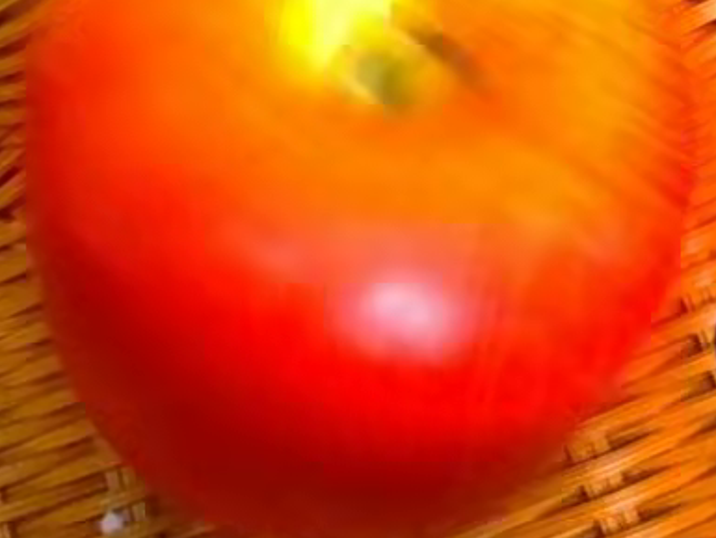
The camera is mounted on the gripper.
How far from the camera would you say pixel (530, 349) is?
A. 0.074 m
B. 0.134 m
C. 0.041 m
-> B
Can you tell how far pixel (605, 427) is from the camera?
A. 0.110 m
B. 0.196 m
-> B
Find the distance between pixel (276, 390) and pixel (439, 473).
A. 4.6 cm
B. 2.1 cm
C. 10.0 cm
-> B
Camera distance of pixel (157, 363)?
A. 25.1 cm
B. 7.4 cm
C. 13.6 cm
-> C
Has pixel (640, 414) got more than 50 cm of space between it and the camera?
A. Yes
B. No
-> B
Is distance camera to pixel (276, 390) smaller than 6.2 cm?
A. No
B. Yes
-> A
